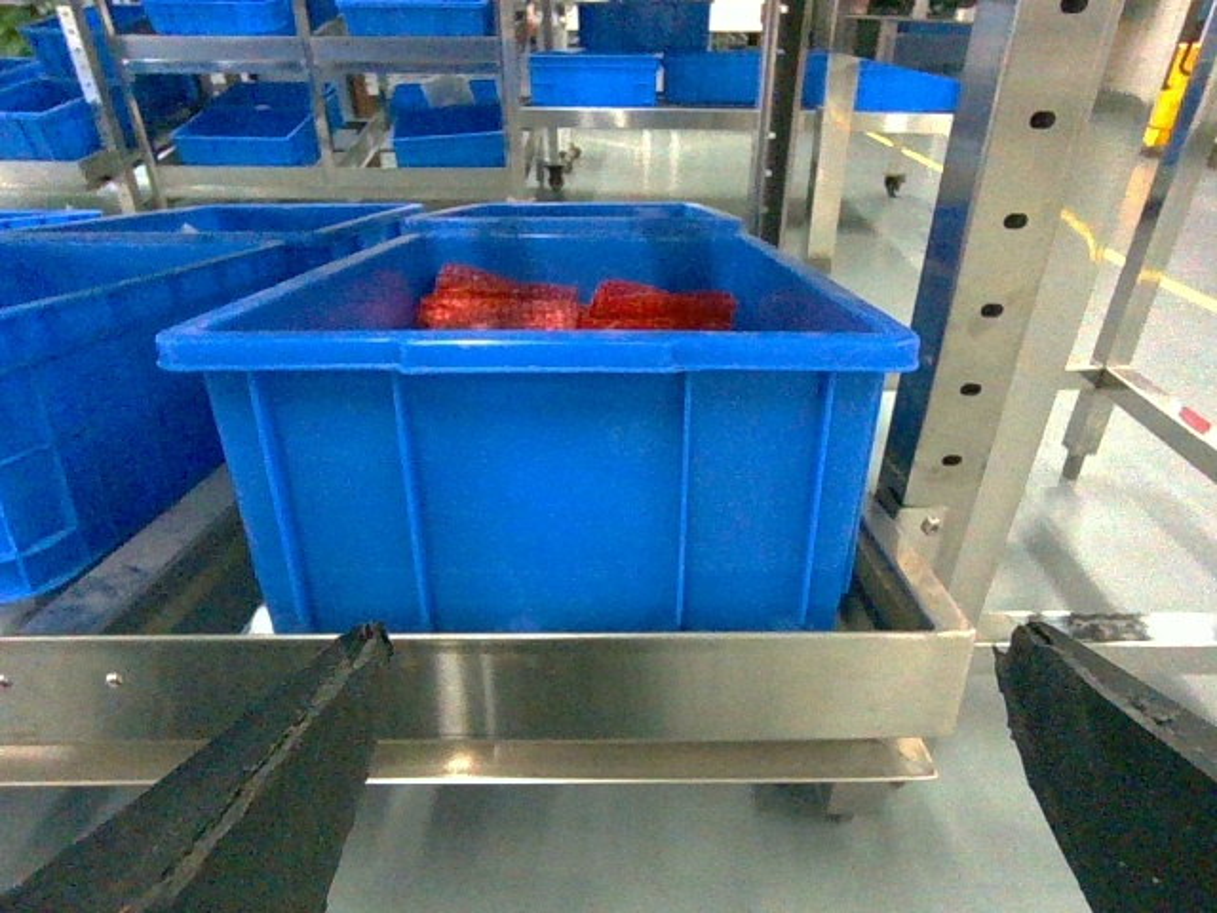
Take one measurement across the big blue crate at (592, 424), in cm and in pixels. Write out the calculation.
True span: about 31.5 cm
Opposite edges: (217, 424), (875, 424)
Span in pixels = 875 - 217 = 658 px
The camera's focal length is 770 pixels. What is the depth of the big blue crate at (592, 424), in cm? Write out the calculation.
Distance from the camera = focal length * true span / span in pixels = 770 * 31.5 / 658 = 36.9 cm
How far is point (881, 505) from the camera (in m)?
0.523
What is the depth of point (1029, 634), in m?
0.098
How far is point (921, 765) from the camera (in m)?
0.414
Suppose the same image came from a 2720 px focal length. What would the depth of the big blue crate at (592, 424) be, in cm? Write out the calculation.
Distance from the camera = focal length * true span / span in pixels = 2720 * 31.5 / 658 = 130.2 cm
